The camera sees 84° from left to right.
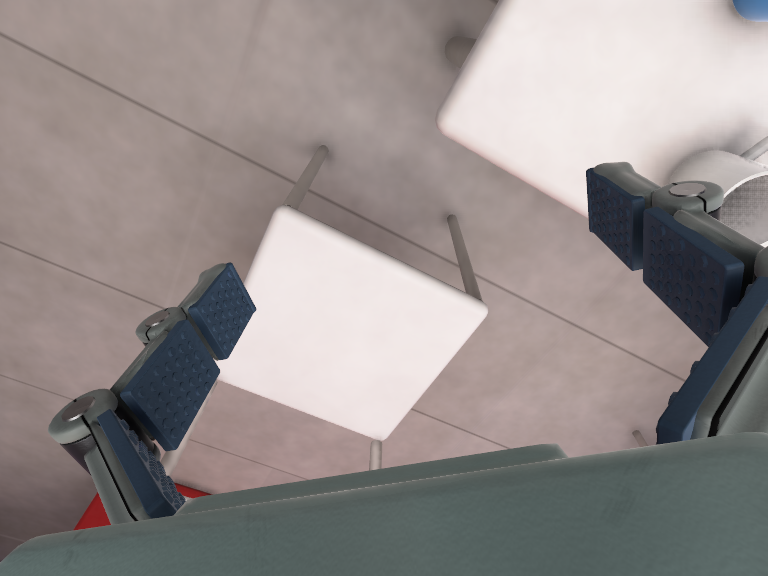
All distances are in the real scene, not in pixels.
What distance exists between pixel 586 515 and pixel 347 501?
0.079 feet

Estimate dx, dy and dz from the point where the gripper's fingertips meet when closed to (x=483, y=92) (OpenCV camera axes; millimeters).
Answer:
(79, -154, 206)

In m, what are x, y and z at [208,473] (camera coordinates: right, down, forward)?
(-0.760, 0.804, 1.863)

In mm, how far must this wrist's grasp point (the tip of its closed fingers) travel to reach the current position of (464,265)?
810

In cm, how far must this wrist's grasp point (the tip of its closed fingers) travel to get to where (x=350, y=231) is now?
109.8

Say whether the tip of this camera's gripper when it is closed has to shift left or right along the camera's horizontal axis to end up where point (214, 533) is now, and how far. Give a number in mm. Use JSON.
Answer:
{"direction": "left", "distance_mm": 27}

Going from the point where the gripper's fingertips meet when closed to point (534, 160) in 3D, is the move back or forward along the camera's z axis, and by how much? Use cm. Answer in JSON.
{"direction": "forward", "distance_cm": 23.6}

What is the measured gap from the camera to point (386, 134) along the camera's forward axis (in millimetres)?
1108

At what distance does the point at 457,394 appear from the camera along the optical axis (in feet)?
5.185

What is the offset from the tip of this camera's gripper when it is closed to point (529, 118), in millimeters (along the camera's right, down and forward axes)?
(123, -136, 216)

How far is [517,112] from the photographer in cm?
38.3

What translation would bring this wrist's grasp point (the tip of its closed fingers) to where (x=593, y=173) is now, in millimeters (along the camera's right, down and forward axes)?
(63, -22, -23)

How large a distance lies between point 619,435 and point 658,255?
6.121ft

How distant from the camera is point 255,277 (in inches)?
30.84

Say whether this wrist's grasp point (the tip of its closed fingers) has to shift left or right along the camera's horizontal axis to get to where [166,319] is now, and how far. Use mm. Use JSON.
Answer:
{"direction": "left", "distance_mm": 80}

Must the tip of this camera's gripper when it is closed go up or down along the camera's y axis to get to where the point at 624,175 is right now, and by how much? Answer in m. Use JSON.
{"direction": "up", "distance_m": 0.019}

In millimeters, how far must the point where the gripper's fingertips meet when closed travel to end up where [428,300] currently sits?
635

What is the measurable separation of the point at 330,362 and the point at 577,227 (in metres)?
0.814

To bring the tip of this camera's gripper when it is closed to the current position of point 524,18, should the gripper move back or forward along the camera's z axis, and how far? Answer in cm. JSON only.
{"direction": "forward", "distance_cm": 17.7}

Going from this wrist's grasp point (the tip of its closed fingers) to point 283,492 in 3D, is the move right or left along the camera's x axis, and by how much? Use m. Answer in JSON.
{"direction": "left", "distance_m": 0.021}
